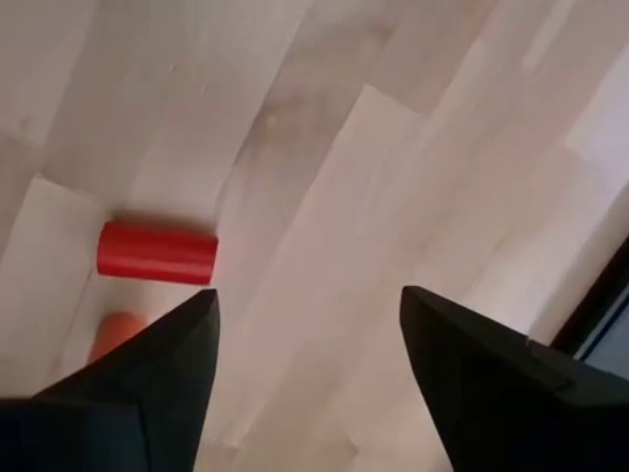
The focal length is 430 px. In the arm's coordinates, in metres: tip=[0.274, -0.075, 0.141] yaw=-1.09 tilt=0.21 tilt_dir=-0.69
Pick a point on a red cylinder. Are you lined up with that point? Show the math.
Red cylinder: pixel (143, 253)
Going straight down, the gripper lands at: (233, 200)
Error right in the picture: about -0.050 m
Error up in the picture: about -0.021 m
Picture right, in the arm's axes = (cos(yaw), sin(yaw)) = (cos(-1.09), sin(-1.09)) = (0.462, -0.887)
Picture up, in the arm's axes = (-sin(yaw), cos(yaw)) = (0.887, 0.462)
Move = error right * picture right + error up * picture up = -0.050 * (0.462, -0.887) + (-0.021) * (0.887, 0.462) = (-0.042, 0.035) m
Goal = tip + move = (0.274, -0.075) + (-0.042, 0.035) = (0.232, -0.040) m
Length of the move = sqrt((-0.042)^2 + 0.035^2) = 0.055 m
Lined up (within 0.02 m)? 0.055 >= 0.02, so no
